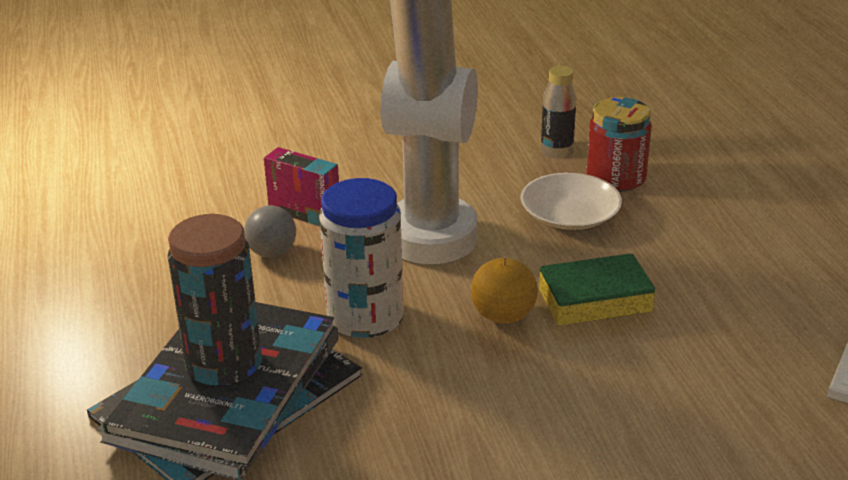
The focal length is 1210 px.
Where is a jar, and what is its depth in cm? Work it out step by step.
Location: (362, 257)
Endpoints: (358, 178), (364, 338)
Size in the image = sqrt((364 - 358)**2 + (338 - 178)**2) = 160 px
Real size ~ 16.5 cm
Depth = focal length * real size / size in the image = 1210 * 16.5 / 160 = 124.8 cm
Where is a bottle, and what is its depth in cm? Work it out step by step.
Location: (558, 114)
Endpoints: (556, 158), (561, 66)
Size in the image = sqrt((561 - 556)**2 + (158 - 66)**2) = 92 px
Real size ~ 12.1 cm
Depth = focal length * real size / size in the image = 1210 * 12.1 / 92 = 159.1 cm
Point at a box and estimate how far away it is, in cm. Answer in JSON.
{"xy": [298, 183], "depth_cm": 141.3}
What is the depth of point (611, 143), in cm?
144.5
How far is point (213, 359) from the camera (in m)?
1.11
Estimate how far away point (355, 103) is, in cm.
169.4
